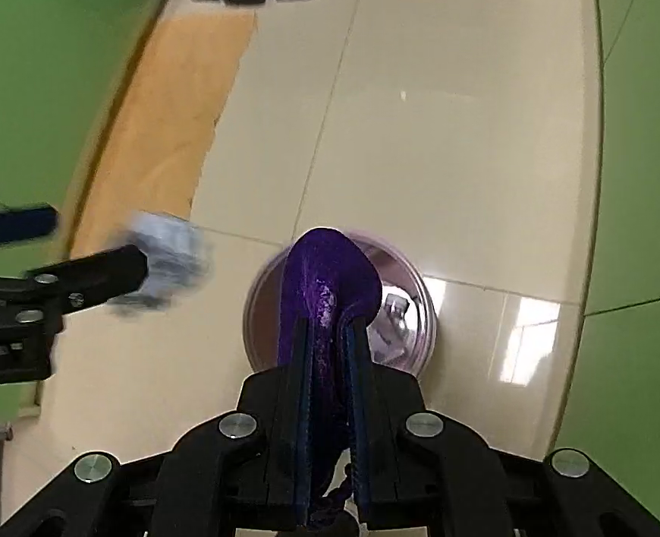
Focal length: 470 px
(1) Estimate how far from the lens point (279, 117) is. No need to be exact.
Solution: 31 inches
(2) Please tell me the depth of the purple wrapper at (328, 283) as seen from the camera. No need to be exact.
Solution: 5 inches
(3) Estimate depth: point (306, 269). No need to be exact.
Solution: 5 inches
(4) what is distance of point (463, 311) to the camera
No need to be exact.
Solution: 26 inches
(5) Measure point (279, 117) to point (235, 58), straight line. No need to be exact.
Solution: 7 inches
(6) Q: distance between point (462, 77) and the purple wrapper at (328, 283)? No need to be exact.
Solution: 28 inches
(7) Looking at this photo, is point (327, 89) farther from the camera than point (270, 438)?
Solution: yes
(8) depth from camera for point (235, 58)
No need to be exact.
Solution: 33 inches
